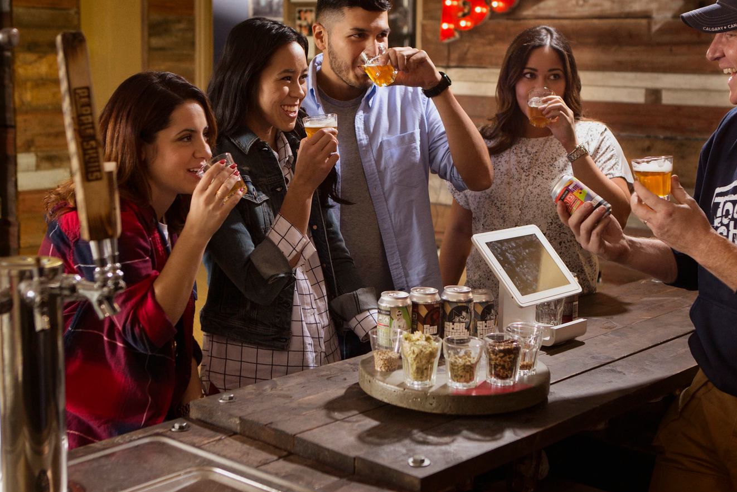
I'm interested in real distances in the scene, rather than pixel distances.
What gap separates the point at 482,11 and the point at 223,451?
17.8 ft

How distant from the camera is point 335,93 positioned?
9.76 ft

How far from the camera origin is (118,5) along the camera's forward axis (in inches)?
328

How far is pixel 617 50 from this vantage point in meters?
6.15

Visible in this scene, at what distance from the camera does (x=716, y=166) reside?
7.22 feet

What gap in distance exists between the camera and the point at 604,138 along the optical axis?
3.30m

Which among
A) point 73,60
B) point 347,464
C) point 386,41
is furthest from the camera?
point 386,41

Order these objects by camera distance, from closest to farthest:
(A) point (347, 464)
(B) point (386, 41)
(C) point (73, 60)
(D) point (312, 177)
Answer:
(C) point (73, 60) < (A) point (347, 464) < (D) point (312, 177) < (B) point (386, 41)

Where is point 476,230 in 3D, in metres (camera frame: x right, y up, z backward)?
(0.38, 0.06, -3.28)

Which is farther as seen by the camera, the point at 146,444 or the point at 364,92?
the point at 364,92

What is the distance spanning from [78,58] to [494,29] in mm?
5670

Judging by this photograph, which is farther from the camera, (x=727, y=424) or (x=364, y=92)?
(x=364, y=92)

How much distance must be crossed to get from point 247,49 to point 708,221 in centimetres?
125

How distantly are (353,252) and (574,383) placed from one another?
91cm

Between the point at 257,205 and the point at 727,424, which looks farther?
the point at 257,205

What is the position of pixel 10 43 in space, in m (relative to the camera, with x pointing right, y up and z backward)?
(-0.49, 0.28, -1.33)

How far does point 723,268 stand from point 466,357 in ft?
1.82

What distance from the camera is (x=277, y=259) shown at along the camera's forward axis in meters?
2.34

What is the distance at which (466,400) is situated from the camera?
76.1 inches

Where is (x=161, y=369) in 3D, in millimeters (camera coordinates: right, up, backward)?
(-462, -277, -2155)

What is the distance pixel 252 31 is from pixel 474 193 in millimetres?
1054

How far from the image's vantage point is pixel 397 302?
2052 millimetres

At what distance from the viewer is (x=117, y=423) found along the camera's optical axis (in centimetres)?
213
